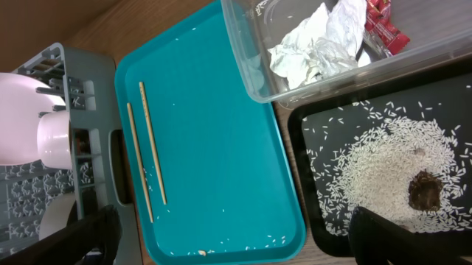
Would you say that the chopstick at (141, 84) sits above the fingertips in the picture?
Yes.
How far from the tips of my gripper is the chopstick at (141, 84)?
I estimate 43.5 cm.
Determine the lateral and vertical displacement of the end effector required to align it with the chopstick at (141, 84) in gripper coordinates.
The gripper should go 18.3 cm left and 3.9 cm down.
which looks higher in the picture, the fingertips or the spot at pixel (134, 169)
In the picture, the spot at pixel (134, 169) appears higher than the fingertips.
